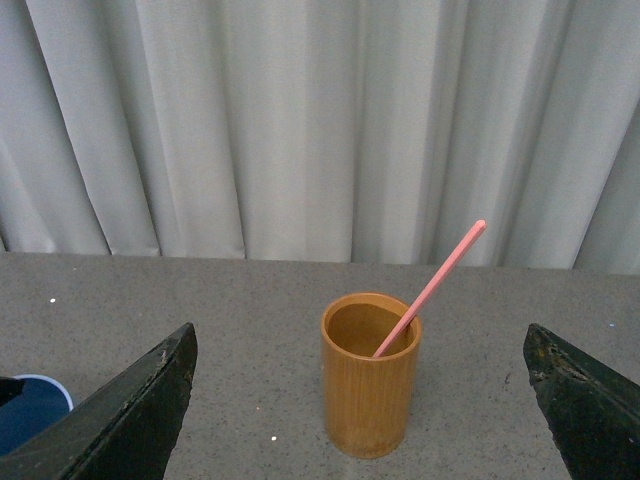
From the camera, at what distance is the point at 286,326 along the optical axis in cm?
51.3

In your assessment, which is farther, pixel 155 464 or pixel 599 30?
pixel 599 30

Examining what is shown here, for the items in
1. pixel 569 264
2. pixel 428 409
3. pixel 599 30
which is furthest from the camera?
pixel 569 264

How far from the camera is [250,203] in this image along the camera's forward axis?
62.2 centimetres

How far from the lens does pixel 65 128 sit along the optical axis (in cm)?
55.0

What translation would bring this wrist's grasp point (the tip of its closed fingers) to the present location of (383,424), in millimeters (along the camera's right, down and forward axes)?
(46, 131, 237)

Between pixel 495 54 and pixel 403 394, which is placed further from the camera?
pixel 495 54

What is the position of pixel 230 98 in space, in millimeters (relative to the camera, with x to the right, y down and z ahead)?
(-122, -200, 541)

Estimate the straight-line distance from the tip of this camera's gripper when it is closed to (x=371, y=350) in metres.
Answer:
0.303

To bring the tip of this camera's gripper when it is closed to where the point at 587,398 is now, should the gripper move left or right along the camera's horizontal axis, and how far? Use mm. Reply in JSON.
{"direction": "right", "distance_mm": 46}

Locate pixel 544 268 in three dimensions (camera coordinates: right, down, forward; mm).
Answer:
(354, 37, 625)

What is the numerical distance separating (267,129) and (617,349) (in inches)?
20.73

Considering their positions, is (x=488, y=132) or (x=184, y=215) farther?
(x=184, y=215)

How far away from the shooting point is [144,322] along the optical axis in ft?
1.705

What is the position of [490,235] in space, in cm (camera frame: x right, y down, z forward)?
(26.5, -1.5, 61.9)

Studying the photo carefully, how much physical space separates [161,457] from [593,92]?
2.081 ft

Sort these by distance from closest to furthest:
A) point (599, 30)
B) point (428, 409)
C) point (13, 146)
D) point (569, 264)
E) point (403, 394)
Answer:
point (403, 394) < point (428, 409) < point (599, 30) < point (13, 146) < point (569, 264)

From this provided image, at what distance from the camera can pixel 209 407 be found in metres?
0.409

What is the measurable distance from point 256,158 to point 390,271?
0.870ft

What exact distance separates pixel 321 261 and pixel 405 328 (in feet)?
1.018

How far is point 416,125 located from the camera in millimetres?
531

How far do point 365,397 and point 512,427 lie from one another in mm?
181

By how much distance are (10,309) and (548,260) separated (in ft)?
2.644

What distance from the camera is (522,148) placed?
1.842 feet

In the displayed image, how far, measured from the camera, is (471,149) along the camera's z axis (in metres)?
0.580

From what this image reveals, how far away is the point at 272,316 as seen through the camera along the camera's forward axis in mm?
528

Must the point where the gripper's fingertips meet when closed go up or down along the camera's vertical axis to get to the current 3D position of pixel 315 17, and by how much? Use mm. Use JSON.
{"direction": "up", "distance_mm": 288}
